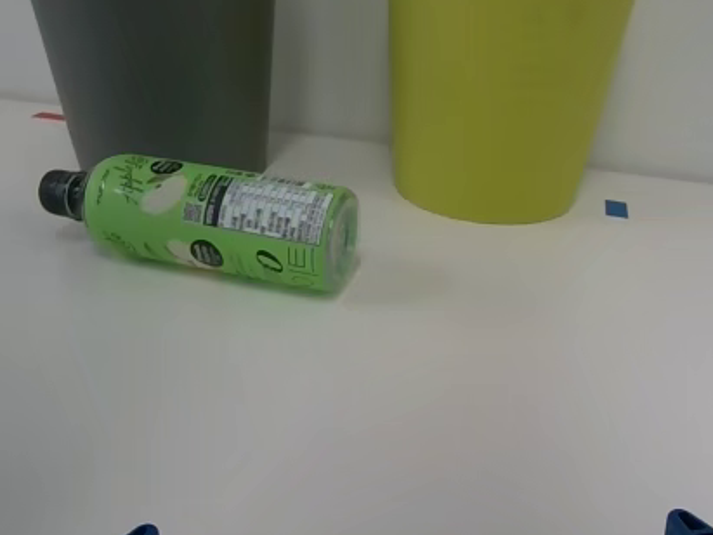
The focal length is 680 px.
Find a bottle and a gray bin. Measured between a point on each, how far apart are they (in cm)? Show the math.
Bottle: pixel (181, 212), depth: about 40.0 cm
Gray bin: pixel (148, 0), depth: about 45.0 cm
Gap in the image plane: about 15.6 cm
Depth gap = 45.0 - 40.0 = 5.0 cm
Total distance = sqrt(gap in the image plane^2 + depth gap^2) = sqrt(15.6^2 + 5.0^2) = 16.4 cm
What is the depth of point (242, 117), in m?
0.546
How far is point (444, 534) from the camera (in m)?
0.269
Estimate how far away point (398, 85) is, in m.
0.523
